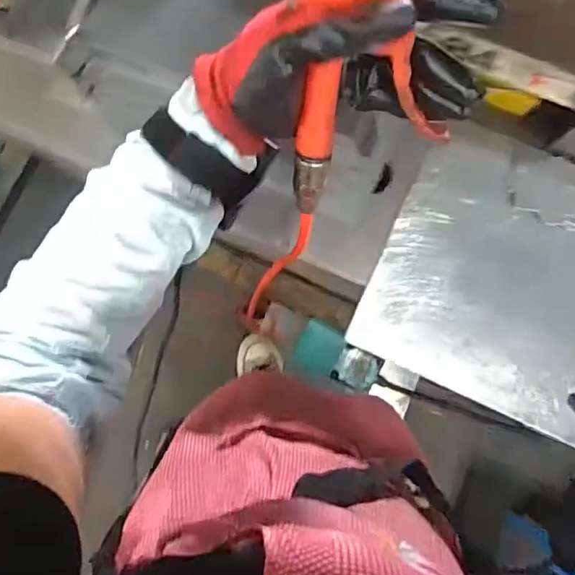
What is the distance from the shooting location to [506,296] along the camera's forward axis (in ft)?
1.796

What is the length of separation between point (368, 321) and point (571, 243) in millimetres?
218

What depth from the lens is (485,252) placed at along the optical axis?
1.799 ft

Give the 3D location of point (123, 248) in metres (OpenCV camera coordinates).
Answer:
(-0.089, -0.024, 0.312)

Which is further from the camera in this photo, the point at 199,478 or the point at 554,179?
the point at 554,179

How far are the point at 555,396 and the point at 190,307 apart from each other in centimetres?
95.8

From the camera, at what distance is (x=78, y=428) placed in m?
0.314

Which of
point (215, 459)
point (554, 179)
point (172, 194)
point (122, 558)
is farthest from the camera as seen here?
point (554, 179)

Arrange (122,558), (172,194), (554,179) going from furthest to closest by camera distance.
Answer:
(554,179), (122,558), (172,194)

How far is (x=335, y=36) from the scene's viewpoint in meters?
0.246

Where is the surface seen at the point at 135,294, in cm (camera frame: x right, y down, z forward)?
(-8.5, 0.1, 32.4)

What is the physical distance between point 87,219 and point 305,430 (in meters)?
0.297

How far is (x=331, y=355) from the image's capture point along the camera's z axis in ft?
4.230

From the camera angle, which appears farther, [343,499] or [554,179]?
[554,179]

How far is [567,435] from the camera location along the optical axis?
53.4 centimetres

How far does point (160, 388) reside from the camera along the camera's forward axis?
53.53 inches

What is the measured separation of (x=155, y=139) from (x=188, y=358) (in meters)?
1.102

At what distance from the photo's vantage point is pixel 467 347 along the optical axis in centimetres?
54.6

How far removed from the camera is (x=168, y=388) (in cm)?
136.5

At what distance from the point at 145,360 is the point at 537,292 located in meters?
1.021

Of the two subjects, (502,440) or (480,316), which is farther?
(502,440)

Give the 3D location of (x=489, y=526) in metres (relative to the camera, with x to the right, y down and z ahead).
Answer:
(0.514, 0.586, 1.501)

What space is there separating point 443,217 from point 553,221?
11.1 cm
